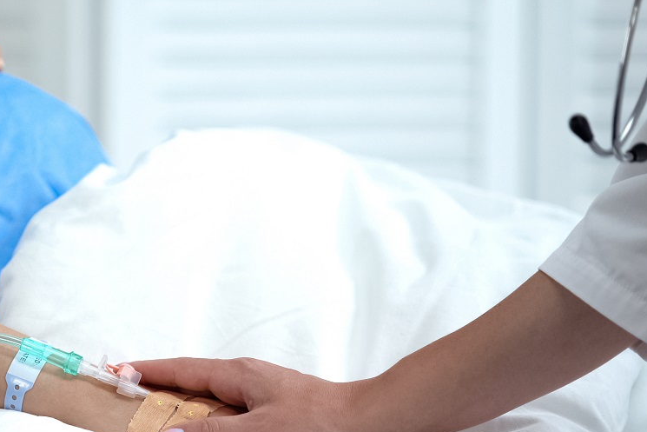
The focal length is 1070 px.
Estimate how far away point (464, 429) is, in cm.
70.3
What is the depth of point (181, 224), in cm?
84.7
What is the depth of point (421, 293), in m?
0.81
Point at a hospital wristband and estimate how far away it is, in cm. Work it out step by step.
Position in the image: (21, 377)
Endpoints: (9, 409), (31, 351)
Size in pixels = sqrt((31 - 9)^2 + (409 - 351)^2) = 62 px
True size: about 4.3 cm
Depth = focal length * true size / size in pixels = 1070 * 4.3 / 62 = 74.2 cm
